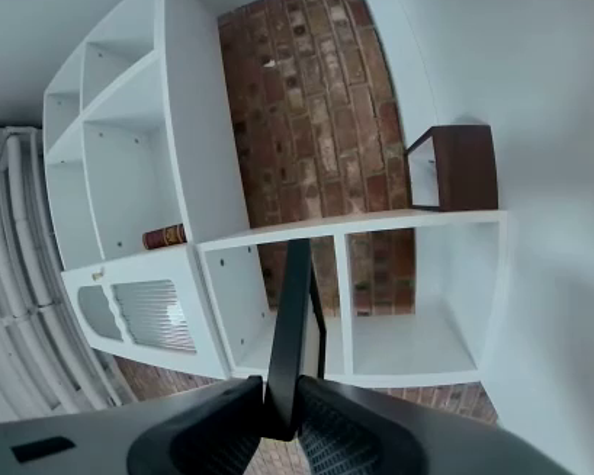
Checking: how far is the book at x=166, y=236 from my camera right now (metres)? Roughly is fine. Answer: 0.47 m
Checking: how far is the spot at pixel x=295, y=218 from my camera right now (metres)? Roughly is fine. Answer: 0.63 m
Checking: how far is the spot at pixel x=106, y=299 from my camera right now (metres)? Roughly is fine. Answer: 0.46 m
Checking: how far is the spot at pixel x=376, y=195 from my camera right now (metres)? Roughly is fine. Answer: 0.57 m
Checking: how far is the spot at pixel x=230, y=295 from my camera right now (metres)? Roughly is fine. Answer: 0.43 m
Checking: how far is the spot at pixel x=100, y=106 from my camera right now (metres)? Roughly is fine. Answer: 0.39 m
